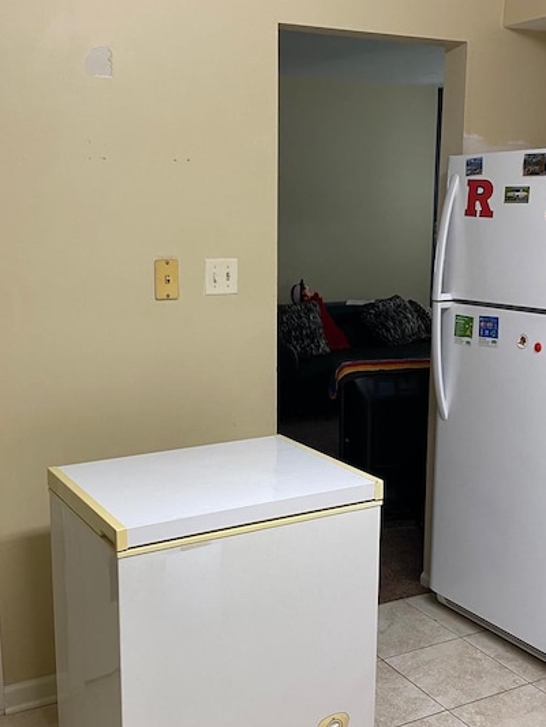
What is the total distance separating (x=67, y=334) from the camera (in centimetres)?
253

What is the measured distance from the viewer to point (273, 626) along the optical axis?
6.83 feet

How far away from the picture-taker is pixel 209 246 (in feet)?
8.89

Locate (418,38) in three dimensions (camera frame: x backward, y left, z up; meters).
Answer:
(-3.01, -0.49, 1.09)

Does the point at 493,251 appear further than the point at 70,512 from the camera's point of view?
Yes

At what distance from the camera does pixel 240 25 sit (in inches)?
105

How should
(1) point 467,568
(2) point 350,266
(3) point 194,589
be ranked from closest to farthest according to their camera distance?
1. (3) point 194,589
2. (1) point 467,568
3. (2) point 350,266

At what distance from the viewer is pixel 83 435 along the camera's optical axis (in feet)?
8.53

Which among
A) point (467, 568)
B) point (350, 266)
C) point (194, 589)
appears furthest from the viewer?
point (350, 266)

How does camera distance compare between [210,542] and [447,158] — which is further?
[447,158]

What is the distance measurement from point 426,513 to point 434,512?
0.27m

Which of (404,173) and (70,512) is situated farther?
(404,173)

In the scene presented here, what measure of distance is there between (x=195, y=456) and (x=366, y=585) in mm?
578

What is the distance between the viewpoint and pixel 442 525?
125 inches

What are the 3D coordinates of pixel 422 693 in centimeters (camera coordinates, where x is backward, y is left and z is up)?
(-270, -47, -103)

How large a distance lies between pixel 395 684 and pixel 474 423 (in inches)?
35.4

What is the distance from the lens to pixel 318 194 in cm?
702

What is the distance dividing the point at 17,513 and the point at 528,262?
172cm

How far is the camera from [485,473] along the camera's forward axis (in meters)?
2.96

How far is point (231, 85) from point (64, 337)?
0.91 metres

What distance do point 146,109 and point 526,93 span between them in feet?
4.89

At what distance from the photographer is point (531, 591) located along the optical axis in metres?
2.83

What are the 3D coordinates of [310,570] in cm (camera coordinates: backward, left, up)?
(-211, -9, -51)
